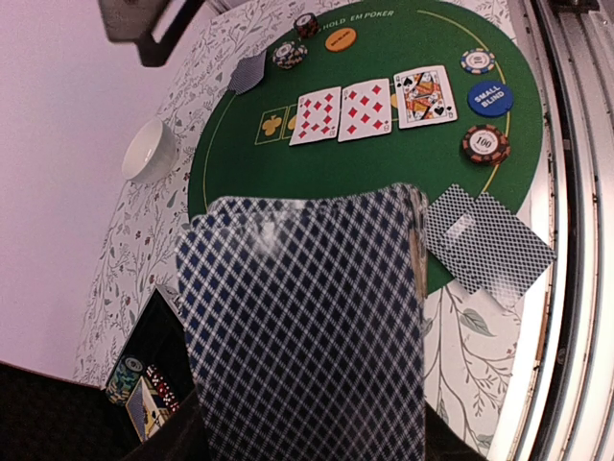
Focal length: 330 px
Going by depth from the camera, is pixel (x=80, y=318) the nearer one relative to pixel (x=443, y=189)? Reply YES or NO. -> NO
What depth would a depth sensor at the camera report for pixel (x=307, y=189)? Give it in cm. -> 35.6 cm
Determine whether pixel (x=62, y=201) is positioned farther from the camera than pixel (x=561, y=97). Reply YES or NO. -> YES
